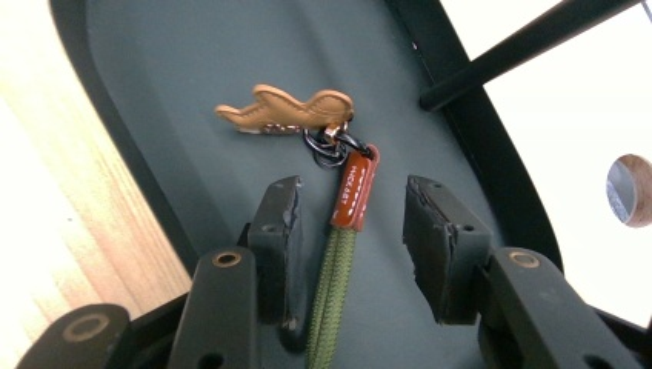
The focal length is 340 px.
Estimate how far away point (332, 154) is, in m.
0.166
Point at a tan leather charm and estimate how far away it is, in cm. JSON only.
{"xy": [277, 114], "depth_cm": 13.8}
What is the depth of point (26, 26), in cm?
14.5
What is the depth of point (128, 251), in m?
0.147
